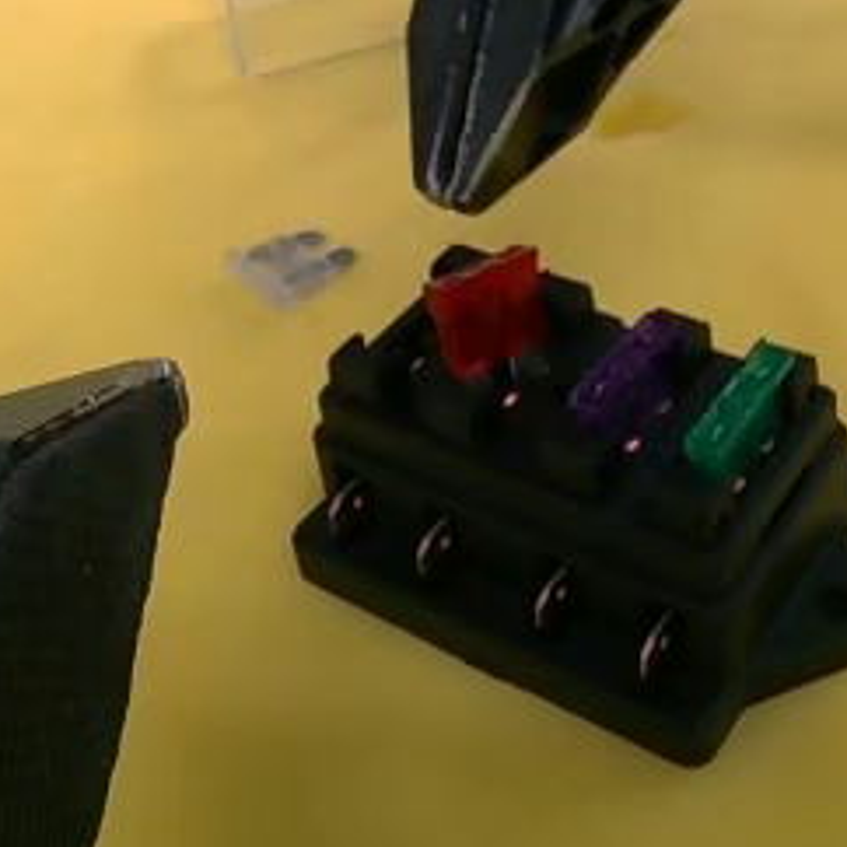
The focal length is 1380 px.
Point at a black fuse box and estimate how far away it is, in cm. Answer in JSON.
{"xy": [656, 596], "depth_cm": 16.6}
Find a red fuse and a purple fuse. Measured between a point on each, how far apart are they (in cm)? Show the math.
Red fuse: pixel (488, 309), depth ≈ 17.8 cm
Purple fuse: pixel (628, 386), depth ≈ 17.1 cm
Offset in the image plane ≈ 2.0 cm
Depth offset = 17.8 − 17.1 = 0.7 cm
Total distance = √(offset in the image plane² + depth offset²) = √(2.0² + 0.7²) = 2.1 cm
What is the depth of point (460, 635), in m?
0.181
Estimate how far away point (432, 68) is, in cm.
15.7
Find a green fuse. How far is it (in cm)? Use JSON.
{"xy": [736, 425], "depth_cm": 16.2}
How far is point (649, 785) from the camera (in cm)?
17.0
